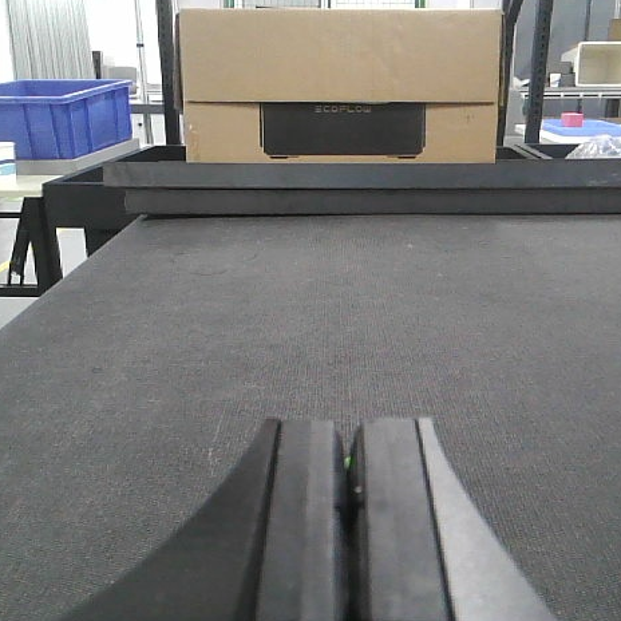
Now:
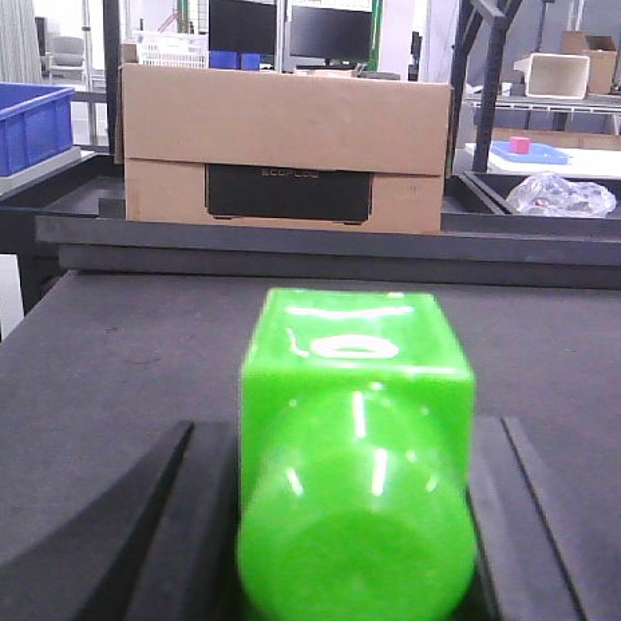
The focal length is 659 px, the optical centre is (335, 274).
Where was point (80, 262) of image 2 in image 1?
[146, 207]
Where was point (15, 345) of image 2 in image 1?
[89, 266]
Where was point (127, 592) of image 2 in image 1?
on the gripper
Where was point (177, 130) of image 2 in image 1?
[232, 71]
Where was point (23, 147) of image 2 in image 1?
[86, 133]
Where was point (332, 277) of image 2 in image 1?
[389, 212]
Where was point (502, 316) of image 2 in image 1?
[565, 235]
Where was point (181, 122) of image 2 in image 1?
[235, 63]
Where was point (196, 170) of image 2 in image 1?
[251, 110]
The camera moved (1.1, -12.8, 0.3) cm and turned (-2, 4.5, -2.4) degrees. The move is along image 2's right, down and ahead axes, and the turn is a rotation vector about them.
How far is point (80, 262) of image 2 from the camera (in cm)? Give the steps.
In image 1: (146, 207)
Lens distortion: small
With the camera's turn undone = (146, 207) rotated by (2, -4.5, 2.4) degrees = (91, 172)
Parallax in y = 172 − 262 = -90 px
Pixels from centre = 172 − 274 = -102 px
Depth = (focal length × move down − pixels from centre × move ahead) ÷ parallax = (659 × (-12.8) − (-102) × 0.3) ÷ (-90) = (-8435.2 − (-30.6)) ÷ (-90) = -8404.6 ÷ (-90) = 93.4 cm
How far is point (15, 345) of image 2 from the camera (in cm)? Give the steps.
In image 1: (89, 266)
Lens distortion: small
With the camera's turn undone = (89, 266) rotated by (2, -4.5, 2.4) degrees = (29, 231)
Parallax in y = 231 − 345 = -114 px
Pixels from centre = 231 − 274 = -43 px
Depth = (focal length × move down − pixels from centre × move ahead) ÷ parallax = (659 × (-12.8) − (-43) × 0.3) ÷ (-114) = (-8435.2 − (-12.9)) ÷ (-114) = -8422.3 ÷ (-114) = 73.9 cm
